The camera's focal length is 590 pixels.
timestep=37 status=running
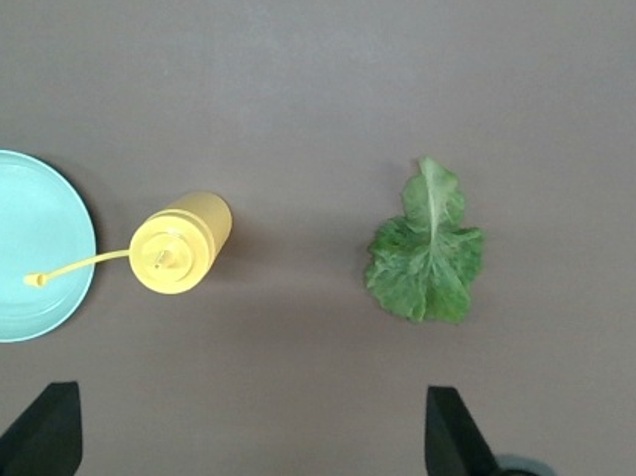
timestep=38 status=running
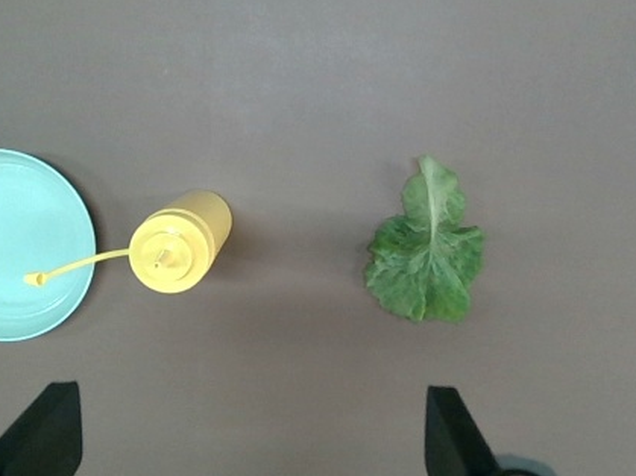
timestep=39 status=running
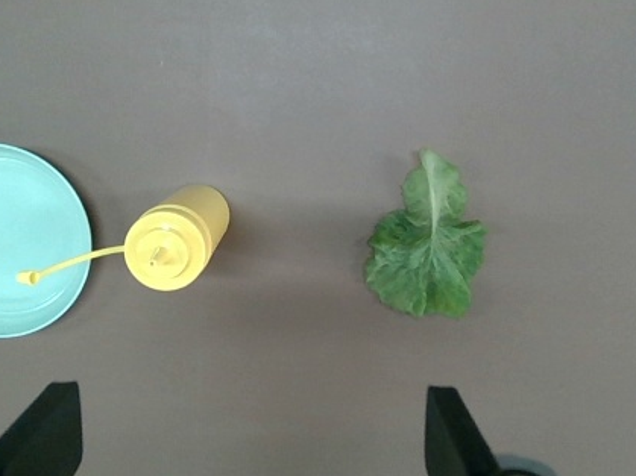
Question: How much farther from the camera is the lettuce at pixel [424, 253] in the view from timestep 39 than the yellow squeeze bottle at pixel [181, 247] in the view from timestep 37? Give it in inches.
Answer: 5.7

